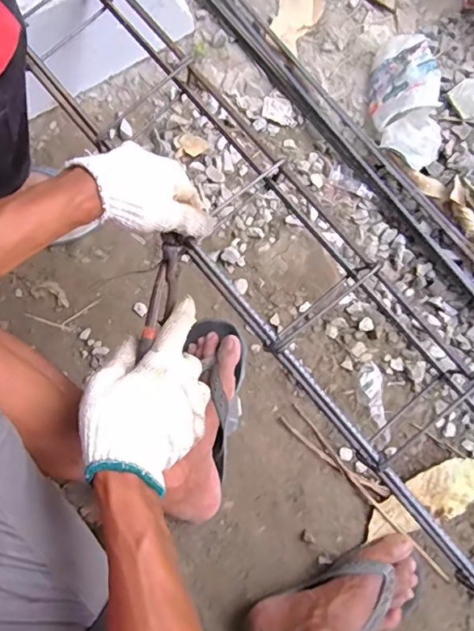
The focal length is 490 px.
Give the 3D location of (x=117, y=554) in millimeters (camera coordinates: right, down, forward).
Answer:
(-87, 171, 366)

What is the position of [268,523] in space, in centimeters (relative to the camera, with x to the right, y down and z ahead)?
(4.1, 29.1, 73.4)

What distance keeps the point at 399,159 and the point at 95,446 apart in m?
0.616

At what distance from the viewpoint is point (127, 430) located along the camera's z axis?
420mm

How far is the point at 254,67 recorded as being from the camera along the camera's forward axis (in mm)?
786

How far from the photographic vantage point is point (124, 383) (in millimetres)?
441

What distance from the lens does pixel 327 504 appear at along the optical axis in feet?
2.421

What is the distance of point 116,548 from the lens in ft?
1.209

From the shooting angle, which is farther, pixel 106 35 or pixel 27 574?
pixel 106 35

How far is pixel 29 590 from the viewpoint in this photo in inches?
16.32

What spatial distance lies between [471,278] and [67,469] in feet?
2.036

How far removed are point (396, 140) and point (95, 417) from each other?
61.4 centimetres

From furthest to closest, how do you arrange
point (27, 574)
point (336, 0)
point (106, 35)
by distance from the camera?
point (336, 0) > point (106, 35) > point (27, 574)

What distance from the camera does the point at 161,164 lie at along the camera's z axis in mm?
448

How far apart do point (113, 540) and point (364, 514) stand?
0.476 metres

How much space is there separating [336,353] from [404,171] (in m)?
0.299

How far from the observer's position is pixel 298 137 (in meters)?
0.790

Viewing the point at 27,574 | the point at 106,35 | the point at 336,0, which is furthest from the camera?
the point at 336,0

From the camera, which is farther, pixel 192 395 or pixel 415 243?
pixel 415 243

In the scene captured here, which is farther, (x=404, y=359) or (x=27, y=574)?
(x=404, y=359)

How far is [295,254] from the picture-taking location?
2.512 ft

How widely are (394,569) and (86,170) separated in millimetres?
648

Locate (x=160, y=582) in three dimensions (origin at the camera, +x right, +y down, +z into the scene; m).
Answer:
(-0.055, 0.186, 0.360)
